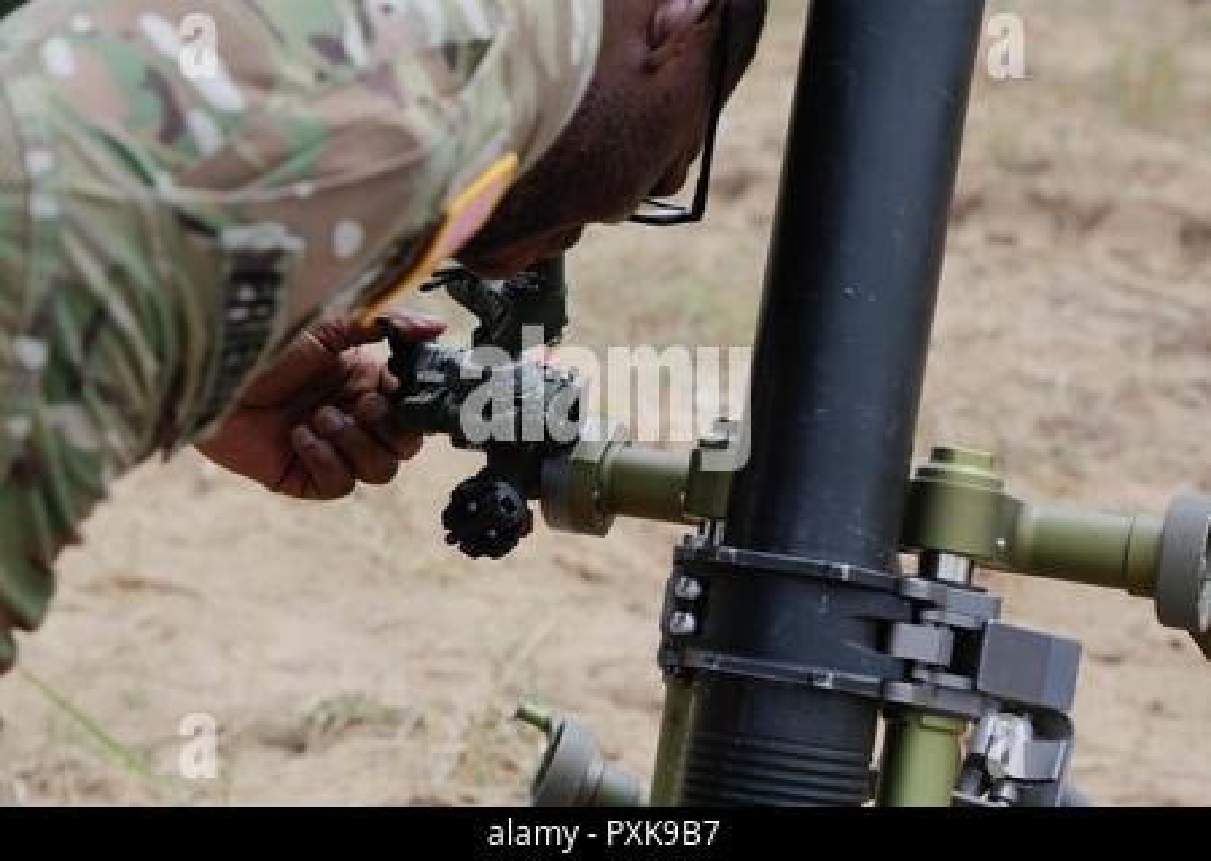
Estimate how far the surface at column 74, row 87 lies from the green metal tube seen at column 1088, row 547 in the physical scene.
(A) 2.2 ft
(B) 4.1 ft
(A) 2.2 ft

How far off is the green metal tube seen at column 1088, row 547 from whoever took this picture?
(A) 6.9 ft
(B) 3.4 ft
(A) 6.9 ft

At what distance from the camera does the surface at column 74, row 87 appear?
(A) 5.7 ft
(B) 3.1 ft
(A) 5.7 ft

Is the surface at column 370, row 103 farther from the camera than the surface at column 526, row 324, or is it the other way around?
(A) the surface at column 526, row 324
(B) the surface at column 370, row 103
(A) the surface at column 526, row 324

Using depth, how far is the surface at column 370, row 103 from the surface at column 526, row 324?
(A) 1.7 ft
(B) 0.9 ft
(A) 1.7 ft

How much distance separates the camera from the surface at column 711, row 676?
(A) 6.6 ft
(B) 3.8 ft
(A) 6.6 ft

